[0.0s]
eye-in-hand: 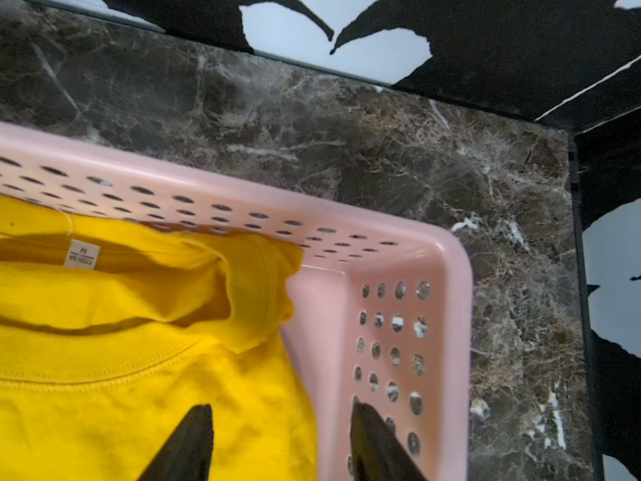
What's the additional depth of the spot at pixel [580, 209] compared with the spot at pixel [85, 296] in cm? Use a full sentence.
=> Behind the spot at pixel [85, 296], at a greater camera distance, sits the spot at pixel [580, 209], by 22.7 centimeters.
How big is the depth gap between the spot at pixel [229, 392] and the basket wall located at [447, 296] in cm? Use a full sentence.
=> From the viewpoint, the spot at pixel [229, 392] is farther than the basket wall located at [447, 296] by approximately 2.0 centimeters.
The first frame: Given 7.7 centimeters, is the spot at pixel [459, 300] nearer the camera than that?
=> No.
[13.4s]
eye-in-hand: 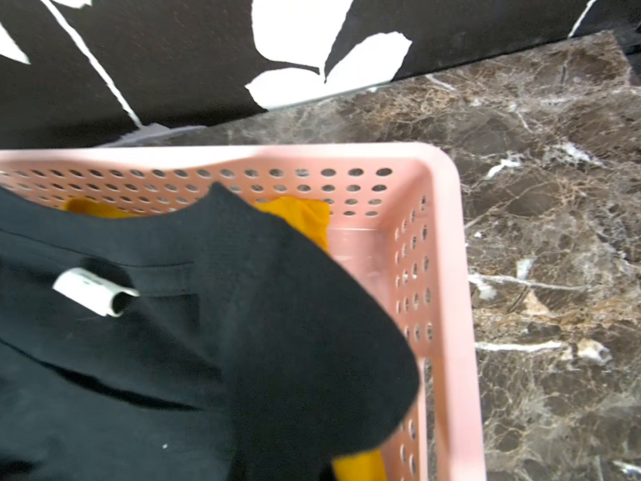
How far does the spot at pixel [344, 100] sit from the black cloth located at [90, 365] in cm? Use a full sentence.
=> Taking depth into account, the black cloth located at [90, 365] and the spot at pixel [344, 100] are 25.2 centimeters apart.
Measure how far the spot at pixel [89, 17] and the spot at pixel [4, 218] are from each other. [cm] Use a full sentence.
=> The segment joining the spot at pixel [89, 17] and the spot at pixel [4, 218] has a length of 13.1 centimeters.
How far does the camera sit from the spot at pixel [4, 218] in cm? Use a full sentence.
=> From where the picture was taken, the spot at pixel [4, 218] is about 11.9 centimeters away.
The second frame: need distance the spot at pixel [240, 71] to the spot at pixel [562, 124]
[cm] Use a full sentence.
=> In the real scene, the spot at pixel [240, 71] and the spot at pixel [562, 124] are separated by 24.6 centimeters, point to point.
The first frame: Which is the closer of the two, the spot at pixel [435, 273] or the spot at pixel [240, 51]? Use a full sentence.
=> Weighing the spot at pixel [435, 273] against the spot at pixel [240, 51] for camera distance, the nearer is the spot at pixel [435, 273].
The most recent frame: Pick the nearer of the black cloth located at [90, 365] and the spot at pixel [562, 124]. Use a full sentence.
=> From the camera's viewpoint, the closer of the black cloth located at [90, 365] and the spot at pixel [562, 124] is the black cloth located at [90, 365].
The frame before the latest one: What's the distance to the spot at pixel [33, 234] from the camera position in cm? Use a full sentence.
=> From where the picture was taken, the spot at pixel [33, 234] is about 12.5 centimeters away.
